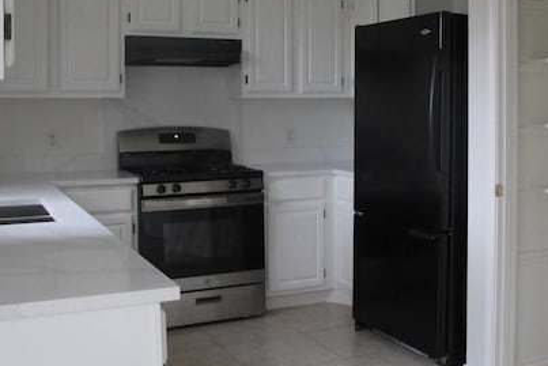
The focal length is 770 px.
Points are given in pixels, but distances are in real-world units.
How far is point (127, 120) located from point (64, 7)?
2.68 ft

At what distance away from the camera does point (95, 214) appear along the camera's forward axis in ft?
14.1

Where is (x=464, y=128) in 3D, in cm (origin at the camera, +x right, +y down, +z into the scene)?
(90, -26, 355)

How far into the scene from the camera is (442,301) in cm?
363

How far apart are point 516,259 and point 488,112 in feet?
2.32

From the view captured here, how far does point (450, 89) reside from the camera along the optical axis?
352 centimetres

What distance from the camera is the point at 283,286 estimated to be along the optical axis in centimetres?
480

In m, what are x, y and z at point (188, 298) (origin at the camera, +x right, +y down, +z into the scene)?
(-0.49, 0.66, 4.49)

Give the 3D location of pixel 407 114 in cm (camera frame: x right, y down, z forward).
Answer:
(66, -34, 376)

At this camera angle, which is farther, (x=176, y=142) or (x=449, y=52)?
(x=176, y=142)

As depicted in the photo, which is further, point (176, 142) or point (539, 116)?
point (176, 142)

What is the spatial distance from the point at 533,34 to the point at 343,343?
1892 mm

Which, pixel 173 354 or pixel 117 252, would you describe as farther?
pixel 173 354

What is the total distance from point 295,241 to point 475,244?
4.90ft

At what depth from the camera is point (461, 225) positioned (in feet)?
11.8

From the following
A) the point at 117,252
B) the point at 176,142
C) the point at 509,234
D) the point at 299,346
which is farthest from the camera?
the point at 176,142

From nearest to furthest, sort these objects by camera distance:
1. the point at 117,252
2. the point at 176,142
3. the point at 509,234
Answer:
the point at 117,252, the point at 509,234, the point at 176,142

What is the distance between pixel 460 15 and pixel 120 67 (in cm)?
204

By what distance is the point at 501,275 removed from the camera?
3.47 meters

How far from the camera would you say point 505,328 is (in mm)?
3495

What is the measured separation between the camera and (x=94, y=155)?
4840 mm

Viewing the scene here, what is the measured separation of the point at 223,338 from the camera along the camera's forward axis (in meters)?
4.32

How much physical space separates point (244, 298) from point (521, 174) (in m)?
1.87
